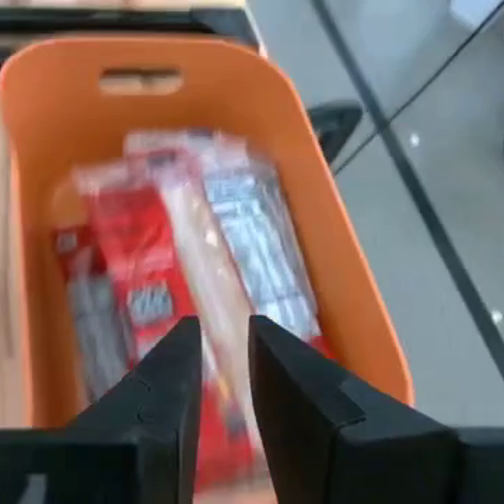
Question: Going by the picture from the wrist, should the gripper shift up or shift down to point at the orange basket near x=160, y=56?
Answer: up

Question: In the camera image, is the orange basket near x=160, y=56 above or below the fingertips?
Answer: above

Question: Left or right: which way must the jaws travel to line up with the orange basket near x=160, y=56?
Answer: left

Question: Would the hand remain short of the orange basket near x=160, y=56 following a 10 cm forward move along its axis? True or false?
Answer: true

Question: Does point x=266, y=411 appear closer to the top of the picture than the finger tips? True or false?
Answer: false

